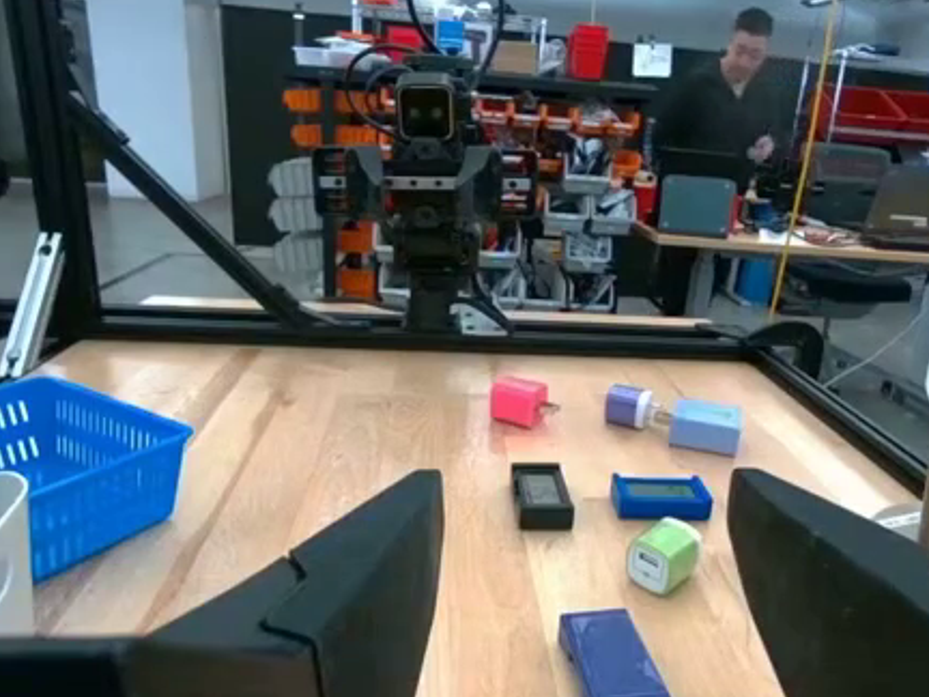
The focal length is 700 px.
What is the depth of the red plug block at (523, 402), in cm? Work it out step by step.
Physical span ≈ 4.6 cm
Edge pixels: (490, 396), (545, 407)
Span in pixels = sqrt((545 - 490)^2 + (407 - 396)^2) = 56 px
Depth = focal length * physical span / span in pixels = 700 * 4.6 / 56 = 57.5 cm
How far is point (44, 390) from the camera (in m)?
0.449
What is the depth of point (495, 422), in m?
0.579
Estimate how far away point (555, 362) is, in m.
0.741
